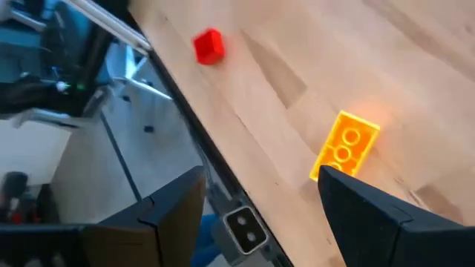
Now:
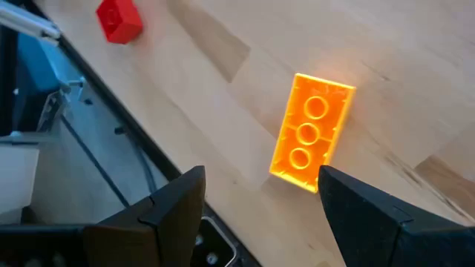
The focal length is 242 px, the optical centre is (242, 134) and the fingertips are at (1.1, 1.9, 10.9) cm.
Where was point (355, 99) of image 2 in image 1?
[379, 136]
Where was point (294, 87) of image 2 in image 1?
[337, 120]
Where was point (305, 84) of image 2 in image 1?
[345, 120]
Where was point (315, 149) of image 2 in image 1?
[345, 165]
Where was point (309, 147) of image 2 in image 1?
[342, 163]
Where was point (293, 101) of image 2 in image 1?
[335, 129]
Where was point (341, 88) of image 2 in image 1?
[371, 127]
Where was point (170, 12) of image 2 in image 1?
[249, 50]
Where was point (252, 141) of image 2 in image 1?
[296, 154]
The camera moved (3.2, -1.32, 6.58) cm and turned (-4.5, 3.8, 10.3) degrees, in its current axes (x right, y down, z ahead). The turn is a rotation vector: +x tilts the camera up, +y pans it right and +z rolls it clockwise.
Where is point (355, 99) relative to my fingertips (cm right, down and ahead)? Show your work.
Same point in image 1: (379, 136)
Lens distortion: small
Corrected for the turn = (379, 136) rotated by (4.5, -3.8, -10.3) degrees = (356, 95)
Parallax in y = 95 - 99 = -4 px, too small to triangulate
Estimated depth ≈ 14.4 cm
Right of the camera = (x - centre x) × depth / focal length = (355 - 242) × 14.4 / 242 = 6.7 cm
Down from the camera = (y - centre y) × depth / focal length = (99 - 134) × 14.4 / 242 = -2.1 cm
From the fingertips = (right, down, depth) - fingertips = (6.7, -2.1, 14.4) - (1.1, 1.9, 10.9) = (5.6, -4.0, 3.5) cm
Between the fingers? no
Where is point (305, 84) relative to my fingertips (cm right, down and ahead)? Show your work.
Same point in image 1: (345, 120)
Lens distortion: small
Corrected for the turn = (345, 120) rotated by (4.5, -3.8, -10.3) degrees = (322, 85)
Parallax in x = 322 - 305 = 17 px
Pixels from centre = 322 - 242 = 80 px
Depth = (focal length × move right - pixels from centre × move ahead) / parallax = (242 × 3.2 - 80 × 6.58) / 17 = (774.4 - 526.4) / 17 = 248 / 17 = 14.6 cm
Right of the camera = (x - centre x) × depth / focal length = (305 - 242) × 14.6 / 242 = 3.8 cm
Down from the camera = (y - centre y) × depth / focal length = (84 - 134) × 14.6 / 242 = -3.0 cm
From the fingertips = (right, down, depth) - fingertips = (3.8, -3.0, 14.6) - (1.1, 1.9, 10.9) = (2.7, -4.9, 3.7) cm
Between the fingers? no
